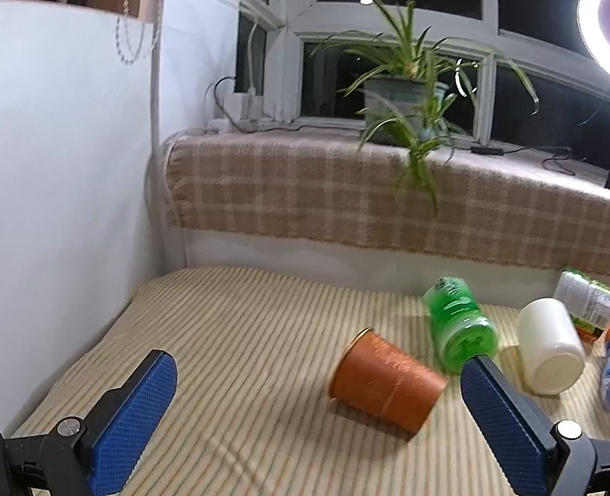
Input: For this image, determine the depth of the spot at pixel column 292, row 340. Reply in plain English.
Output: It's 37.7 centimeters away.
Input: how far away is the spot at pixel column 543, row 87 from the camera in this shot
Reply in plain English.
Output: I'd say 96.7 centimeters.
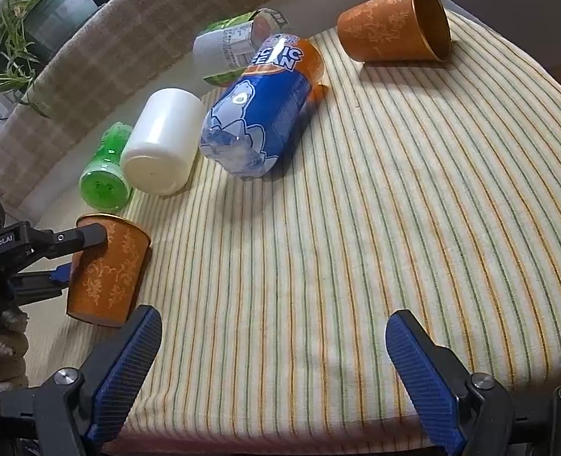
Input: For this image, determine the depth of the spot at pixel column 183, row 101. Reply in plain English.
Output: It's 32.6 centimeters away.
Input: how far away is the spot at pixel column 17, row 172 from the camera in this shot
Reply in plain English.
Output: I'd say 52.1 centimeters.
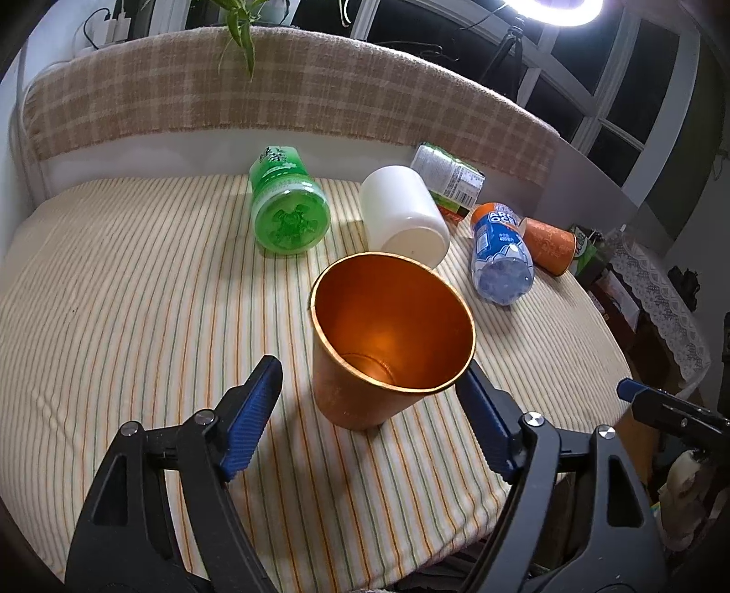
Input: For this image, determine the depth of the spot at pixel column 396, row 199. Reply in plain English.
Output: It's 23.1 centimeters away.
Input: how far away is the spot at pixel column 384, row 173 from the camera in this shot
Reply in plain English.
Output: I'd say 26.2 centimeters.
